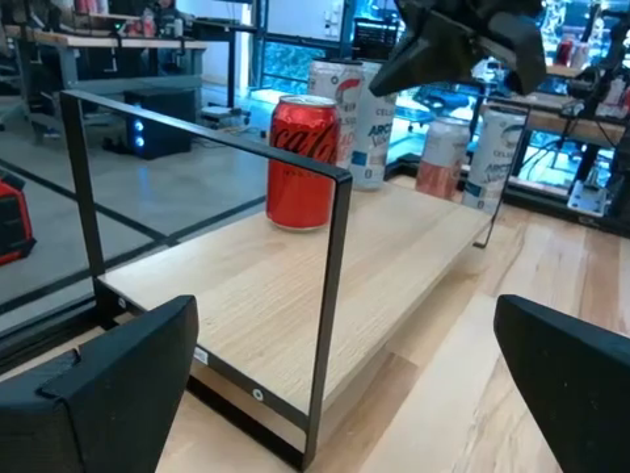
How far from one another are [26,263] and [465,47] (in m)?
2.01

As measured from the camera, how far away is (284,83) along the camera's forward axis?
4.05m

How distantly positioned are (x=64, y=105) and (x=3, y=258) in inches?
75.96

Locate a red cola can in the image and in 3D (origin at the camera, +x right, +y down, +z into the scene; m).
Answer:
(299, 199), at (-0.015, -0.036, 0.416)

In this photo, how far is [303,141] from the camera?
0.39 metres

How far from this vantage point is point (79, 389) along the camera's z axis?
60mm

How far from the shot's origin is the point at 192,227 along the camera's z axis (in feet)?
7.25

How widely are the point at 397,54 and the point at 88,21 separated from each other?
2697 millimetres

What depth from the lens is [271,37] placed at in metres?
3.89

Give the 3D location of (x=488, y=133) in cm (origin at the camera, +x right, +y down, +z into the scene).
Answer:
(24.5, -14.5, 60.3)

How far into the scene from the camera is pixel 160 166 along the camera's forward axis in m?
3.05

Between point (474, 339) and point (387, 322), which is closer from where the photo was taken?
point (387, 322)

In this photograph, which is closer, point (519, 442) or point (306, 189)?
point (519, 442)

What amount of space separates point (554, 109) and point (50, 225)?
236.4 cm

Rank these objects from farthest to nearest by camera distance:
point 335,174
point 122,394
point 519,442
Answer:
point 519,442 → point 335,174 → point 122,394

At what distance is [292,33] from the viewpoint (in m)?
3.83

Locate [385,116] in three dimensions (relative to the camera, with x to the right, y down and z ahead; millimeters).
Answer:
(85, -145, 518)

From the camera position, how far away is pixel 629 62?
1.73 m
